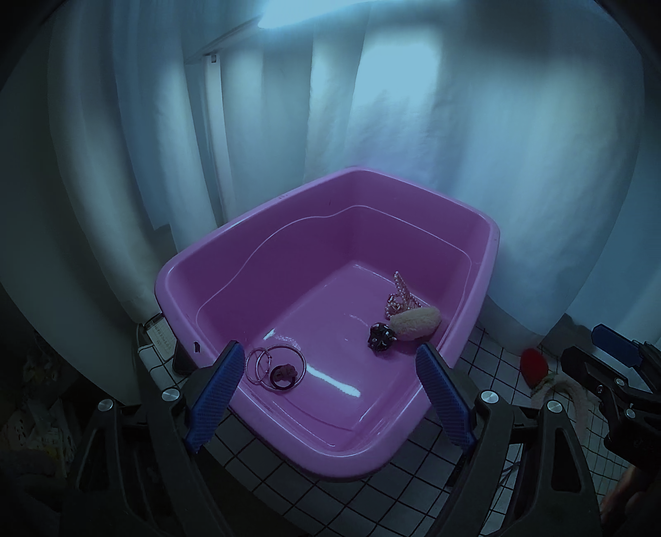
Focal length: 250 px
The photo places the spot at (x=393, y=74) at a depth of two hundred forty-seven millimetres.
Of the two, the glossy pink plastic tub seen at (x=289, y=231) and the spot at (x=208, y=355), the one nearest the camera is the spot at (x=208, y=355).
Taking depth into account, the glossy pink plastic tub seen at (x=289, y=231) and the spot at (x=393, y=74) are two hundred sixty-two millimetres apart.
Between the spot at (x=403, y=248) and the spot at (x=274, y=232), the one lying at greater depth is the spot at (x=403, y=248).
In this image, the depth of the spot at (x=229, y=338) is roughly three hundred eleven millimetres.
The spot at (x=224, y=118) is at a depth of three hundred sixteen millimetres.
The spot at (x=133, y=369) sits four hundred twenty-two millimetres from the camera.
